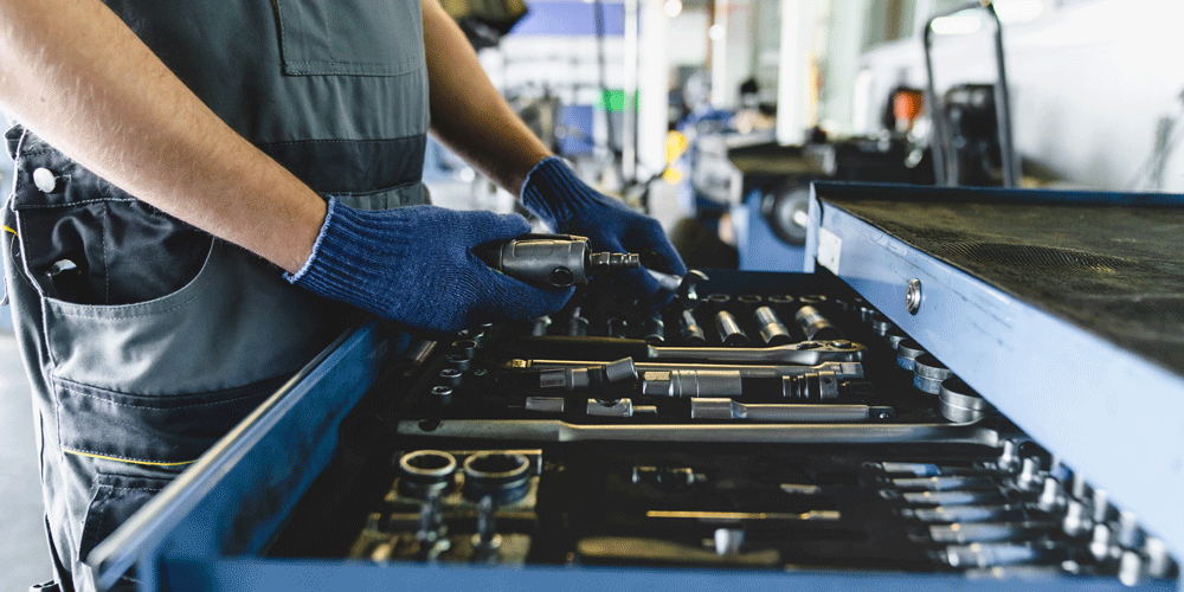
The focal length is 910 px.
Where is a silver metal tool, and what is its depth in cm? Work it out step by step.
Position in the image: (722, 433)
Edges: (400, 424), (997, 443)
Span in the image = sqrt((997 - 400)^2 + (443 - 424)^2) = 597 px
True span ≈ 34.0 cm
Distance from the camera = focal length * true span / span in the image = 910 * 34.0 / 597 = 51.8 cm
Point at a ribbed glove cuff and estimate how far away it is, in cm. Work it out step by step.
Position in the image: (341, 258)
Edges: (335, 198), (341, 300)
Span in the image = sqrt((341 - 335)^2 + (300 - 198)^2) = 102 px
True span ≈ 6.6 cm
Distance from the camera = focal length * true span / span in the image = 910 * 6.6 / 102 = 58.9 cm
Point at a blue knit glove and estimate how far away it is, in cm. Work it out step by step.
Position in the image: (420, 266)
Edges: (314, 250), (572, 290)
Span in the image = sqrt((572 - 314)^2 + (290 - 250)^2) = 261 px
True span ≈ 17.3 cm
Distance from the camera = focal length * true span / span in the image = 910 * 17.3 / 261 = 60.3 cm
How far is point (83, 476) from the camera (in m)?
0.665
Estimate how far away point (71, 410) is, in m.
0.656
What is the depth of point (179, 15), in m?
0.619
